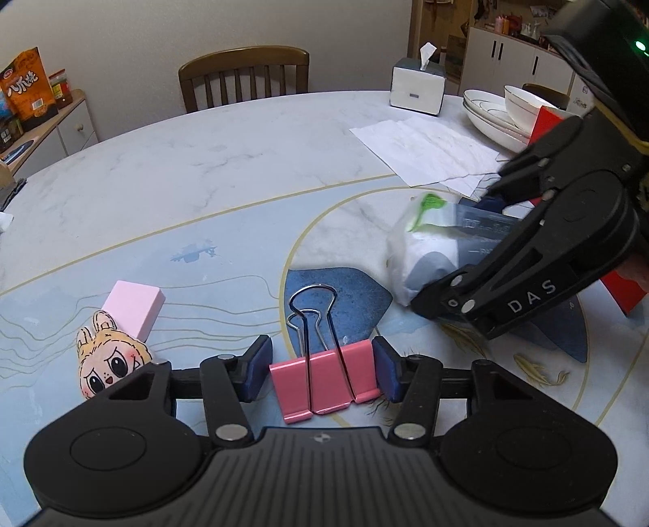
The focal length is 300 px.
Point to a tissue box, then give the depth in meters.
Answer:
(418, 87), 0.402 meters

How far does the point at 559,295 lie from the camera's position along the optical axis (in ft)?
0.281

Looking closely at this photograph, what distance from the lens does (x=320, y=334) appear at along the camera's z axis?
17.5cm

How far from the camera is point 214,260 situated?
8.38 inches

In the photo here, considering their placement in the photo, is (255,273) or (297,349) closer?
(297,349)

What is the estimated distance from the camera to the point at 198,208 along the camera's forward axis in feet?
0.831

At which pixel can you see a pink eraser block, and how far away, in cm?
(136, 304), 17.2 cm

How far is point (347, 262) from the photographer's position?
21.3 centimetres

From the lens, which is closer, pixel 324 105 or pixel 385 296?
pixel 385 296

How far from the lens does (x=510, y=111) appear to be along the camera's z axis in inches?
13.35

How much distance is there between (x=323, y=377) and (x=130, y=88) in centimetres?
113.5

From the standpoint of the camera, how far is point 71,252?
21.7 centimetres

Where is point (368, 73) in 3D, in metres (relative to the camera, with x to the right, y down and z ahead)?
(0.195, -0.816, 1.064)

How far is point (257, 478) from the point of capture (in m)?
0.046

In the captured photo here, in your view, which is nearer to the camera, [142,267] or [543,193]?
[543,193]

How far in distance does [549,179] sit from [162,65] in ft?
3.670

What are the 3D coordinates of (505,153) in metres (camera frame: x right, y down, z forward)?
(0.265, -0.169, 0.357)

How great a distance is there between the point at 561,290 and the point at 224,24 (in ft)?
3.715

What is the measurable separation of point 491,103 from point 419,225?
42.5 cm

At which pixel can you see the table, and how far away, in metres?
[227,162], 0.305 metres

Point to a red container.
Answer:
(546,122)

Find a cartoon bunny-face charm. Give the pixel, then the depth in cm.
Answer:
(108, 361), 12.7 cm
